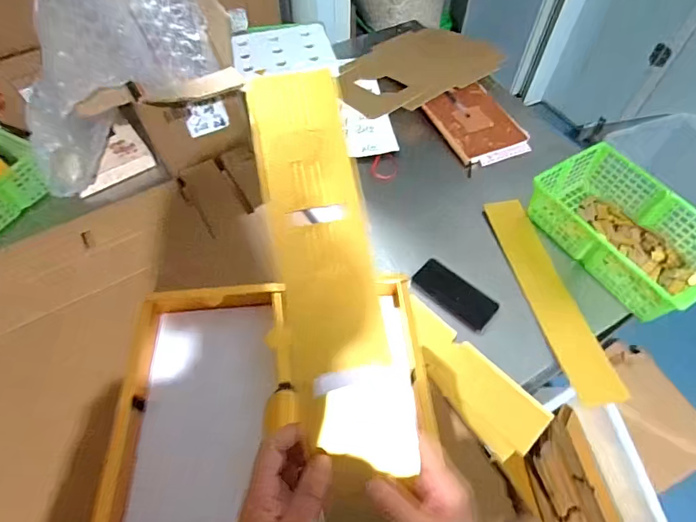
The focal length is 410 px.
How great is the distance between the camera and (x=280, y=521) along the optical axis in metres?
0.293

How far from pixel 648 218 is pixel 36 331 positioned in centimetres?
113.4

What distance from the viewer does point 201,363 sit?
24.12 inches

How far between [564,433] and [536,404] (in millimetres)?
510

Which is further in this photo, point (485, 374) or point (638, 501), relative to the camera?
point (638, 501)

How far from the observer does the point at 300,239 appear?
36.5cm

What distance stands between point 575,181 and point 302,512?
0.864m

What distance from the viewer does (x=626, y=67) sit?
166.6 cm

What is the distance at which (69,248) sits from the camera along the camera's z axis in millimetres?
730

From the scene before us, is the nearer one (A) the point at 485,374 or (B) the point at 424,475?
(B) the point at 424,475

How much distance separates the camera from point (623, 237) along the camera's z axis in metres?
0.811

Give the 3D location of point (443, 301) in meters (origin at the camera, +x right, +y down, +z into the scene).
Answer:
(0.177, 0.075, 0.755)

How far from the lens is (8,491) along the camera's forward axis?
0.625m

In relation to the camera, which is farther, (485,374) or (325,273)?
(485,374)

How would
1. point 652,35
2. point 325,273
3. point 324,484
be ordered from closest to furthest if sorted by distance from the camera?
1. point 324,484
2. point 325,273
3. point 652,35

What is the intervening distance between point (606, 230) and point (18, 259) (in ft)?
3.546

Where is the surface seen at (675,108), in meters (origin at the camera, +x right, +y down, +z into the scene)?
(1.316, -0.612, 1.628)

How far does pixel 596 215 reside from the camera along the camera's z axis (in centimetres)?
84.4

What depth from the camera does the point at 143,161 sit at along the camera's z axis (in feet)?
3.095

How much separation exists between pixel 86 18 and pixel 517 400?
975 mm

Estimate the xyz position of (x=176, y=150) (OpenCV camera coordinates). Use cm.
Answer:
(-36.9, -23.8, 89.8)

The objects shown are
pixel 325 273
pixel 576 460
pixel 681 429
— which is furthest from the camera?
pixel 681 429

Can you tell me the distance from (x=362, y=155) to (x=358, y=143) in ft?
0.117
